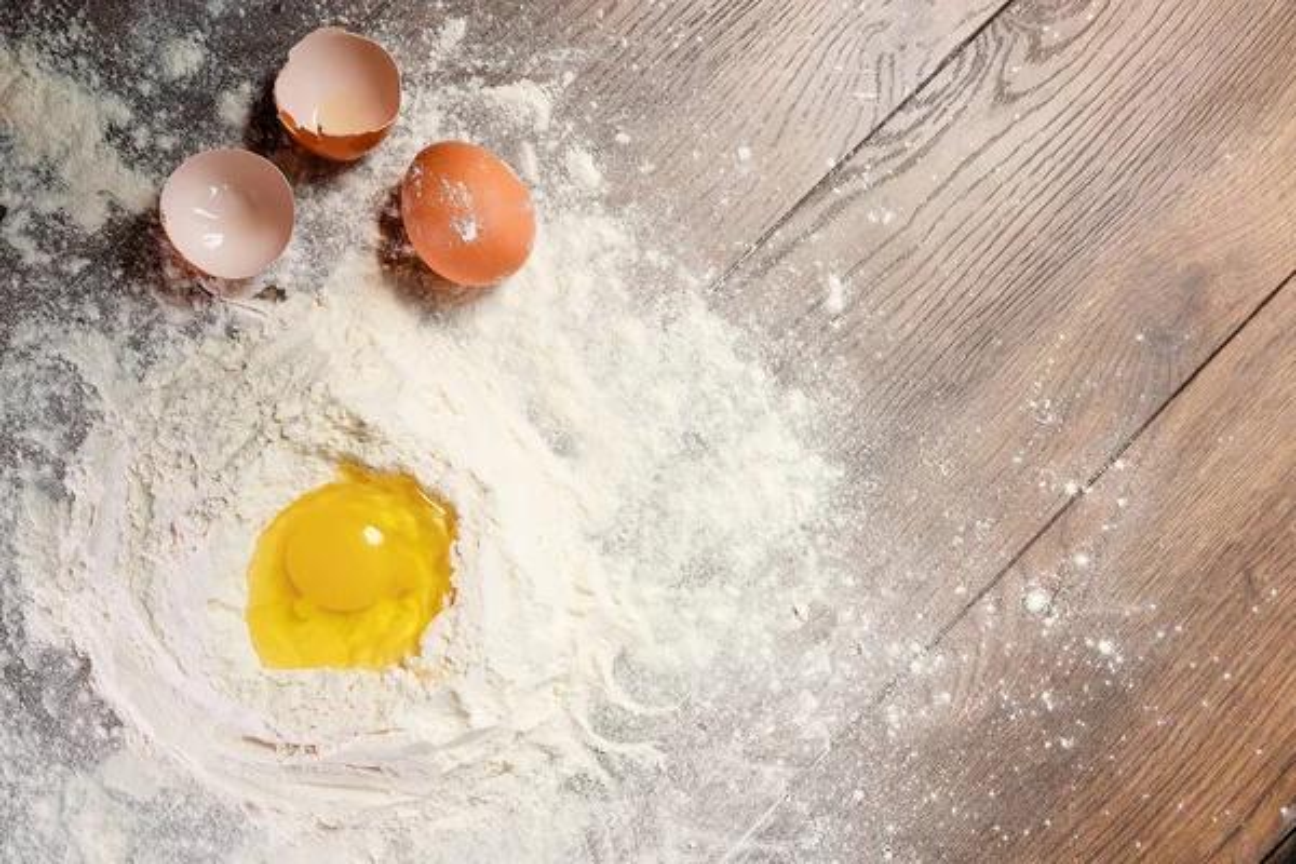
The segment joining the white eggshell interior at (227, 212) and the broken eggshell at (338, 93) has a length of 2.1 in.
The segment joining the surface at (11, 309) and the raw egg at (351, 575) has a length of 5.6 in.
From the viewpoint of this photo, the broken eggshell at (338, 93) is 20.0 in away.
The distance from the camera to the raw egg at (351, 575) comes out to 19.8 in.
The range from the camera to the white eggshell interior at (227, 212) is 19.8 in.
